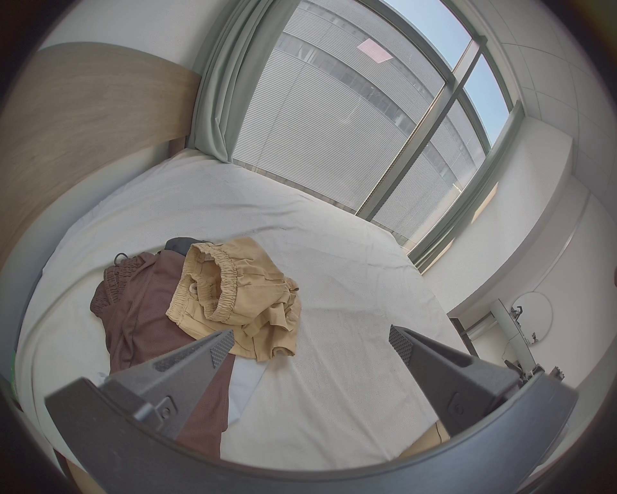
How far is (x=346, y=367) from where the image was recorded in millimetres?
377

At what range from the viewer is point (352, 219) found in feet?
4.39

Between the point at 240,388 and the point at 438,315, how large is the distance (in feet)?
3.83

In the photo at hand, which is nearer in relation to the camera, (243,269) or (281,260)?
(243,269)

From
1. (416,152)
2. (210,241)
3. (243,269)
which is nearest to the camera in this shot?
(243,269)

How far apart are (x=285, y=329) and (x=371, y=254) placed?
2.631 ft

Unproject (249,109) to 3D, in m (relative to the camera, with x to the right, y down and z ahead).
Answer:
(-0.401, -0.939, 0.899)

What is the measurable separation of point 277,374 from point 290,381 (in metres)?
0.03

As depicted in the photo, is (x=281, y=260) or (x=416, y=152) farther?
(x=416, y=152)

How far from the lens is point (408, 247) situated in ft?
6.54

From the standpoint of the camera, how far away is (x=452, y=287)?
5.161 ft

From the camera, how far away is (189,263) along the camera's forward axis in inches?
12.65

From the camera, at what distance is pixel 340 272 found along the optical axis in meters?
0.68

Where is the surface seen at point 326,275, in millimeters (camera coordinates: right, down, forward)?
(67, 106, 625)

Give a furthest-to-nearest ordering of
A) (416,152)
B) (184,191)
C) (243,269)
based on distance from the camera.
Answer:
(416,152) → (184,191) → (243,269)

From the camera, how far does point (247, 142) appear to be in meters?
1.04

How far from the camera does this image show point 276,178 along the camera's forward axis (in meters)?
1.27

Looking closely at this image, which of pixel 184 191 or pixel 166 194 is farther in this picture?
pixel 184 191

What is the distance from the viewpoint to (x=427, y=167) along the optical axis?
4.312ft

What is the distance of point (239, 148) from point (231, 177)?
0.39 meters

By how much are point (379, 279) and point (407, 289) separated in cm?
25.3

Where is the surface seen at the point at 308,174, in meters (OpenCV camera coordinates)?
(0.000, -0.598, 1.302)

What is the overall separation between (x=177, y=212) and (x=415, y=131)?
5.971ft
